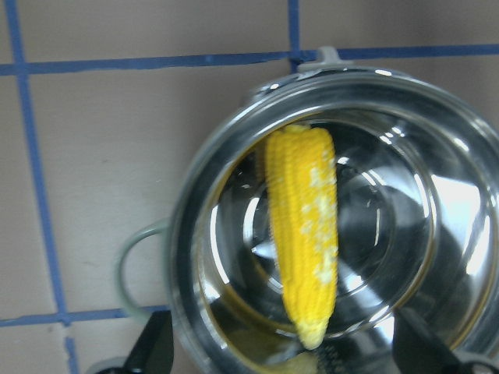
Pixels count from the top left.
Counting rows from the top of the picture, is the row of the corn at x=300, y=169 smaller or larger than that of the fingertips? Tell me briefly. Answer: The row number is smaller for the corn at x=300, y=169.
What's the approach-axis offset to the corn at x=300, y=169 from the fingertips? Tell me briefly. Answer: Roughly 0.112 metres.
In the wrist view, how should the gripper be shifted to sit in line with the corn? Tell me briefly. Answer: Slide 0.024 metres to the right and 0.060 metres up.
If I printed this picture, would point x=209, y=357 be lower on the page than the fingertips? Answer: Yes.
